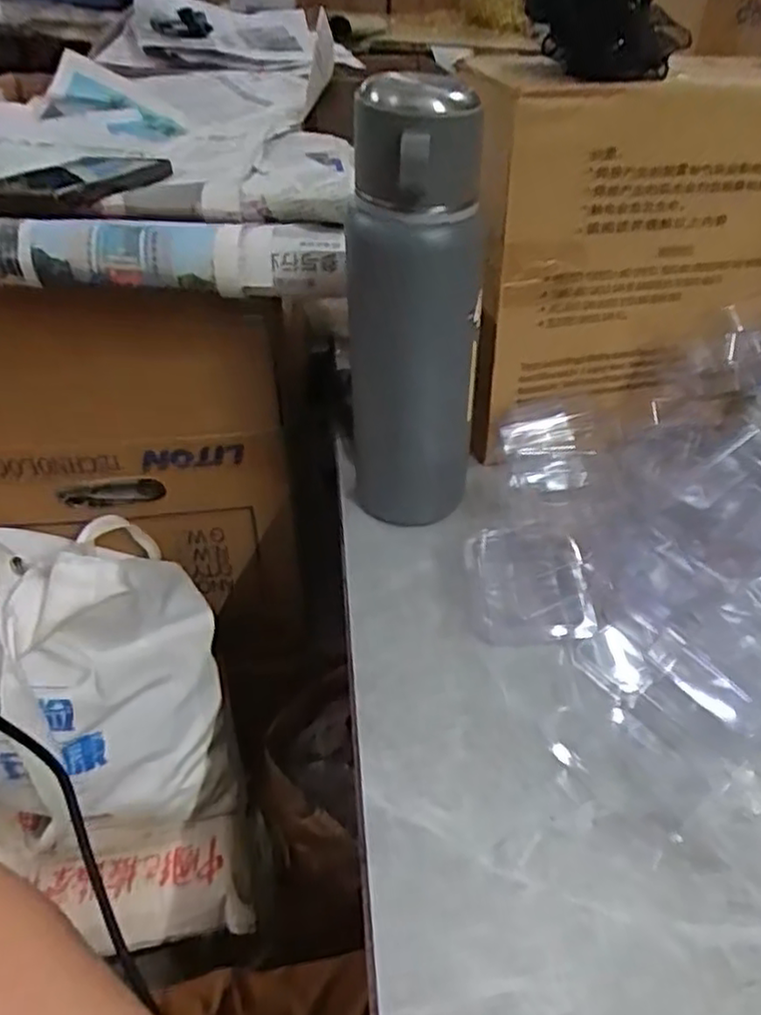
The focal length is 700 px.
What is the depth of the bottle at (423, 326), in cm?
43.8
